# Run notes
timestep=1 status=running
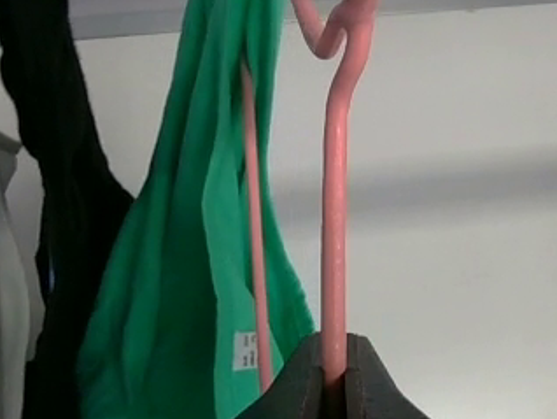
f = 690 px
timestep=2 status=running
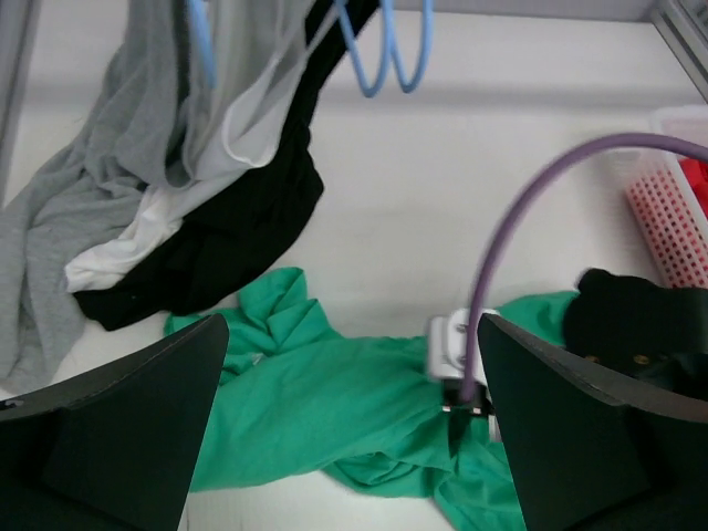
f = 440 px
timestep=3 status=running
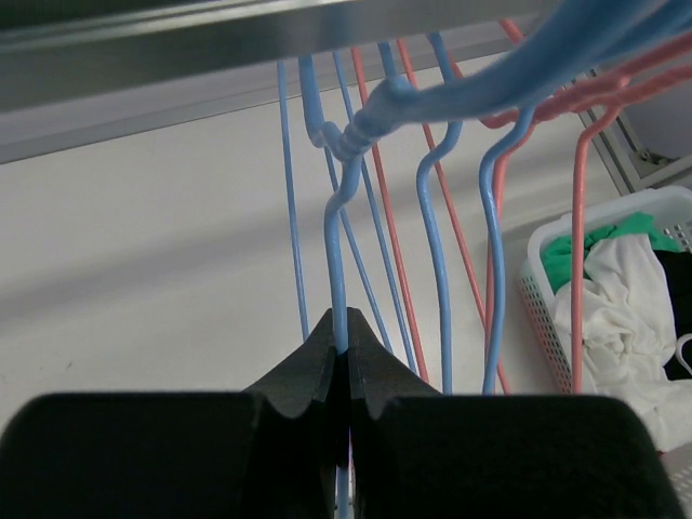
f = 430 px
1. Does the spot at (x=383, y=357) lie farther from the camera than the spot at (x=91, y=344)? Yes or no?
No
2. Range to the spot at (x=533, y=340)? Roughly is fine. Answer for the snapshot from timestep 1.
Around 56 cm
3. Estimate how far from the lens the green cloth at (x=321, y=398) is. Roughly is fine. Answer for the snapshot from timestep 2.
Around 35 cm
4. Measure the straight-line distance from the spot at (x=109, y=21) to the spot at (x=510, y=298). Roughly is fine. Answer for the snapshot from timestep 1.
Around 43 cm
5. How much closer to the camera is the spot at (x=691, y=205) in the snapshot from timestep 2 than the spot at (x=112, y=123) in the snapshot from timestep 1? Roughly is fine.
15 cm
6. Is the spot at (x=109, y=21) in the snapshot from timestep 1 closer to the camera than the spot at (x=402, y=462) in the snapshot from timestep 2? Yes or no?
No
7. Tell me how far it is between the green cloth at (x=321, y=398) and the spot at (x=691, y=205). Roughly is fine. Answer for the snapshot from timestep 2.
Around 43 cm
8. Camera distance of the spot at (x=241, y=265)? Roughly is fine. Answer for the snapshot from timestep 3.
Around 52 cm
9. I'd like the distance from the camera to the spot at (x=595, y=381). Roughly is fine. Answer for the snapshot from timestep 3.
Around 45 cm
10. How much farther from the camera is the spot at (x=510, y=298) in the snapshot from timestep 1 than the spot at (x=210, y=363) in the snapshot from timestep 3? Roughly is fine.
8 cm
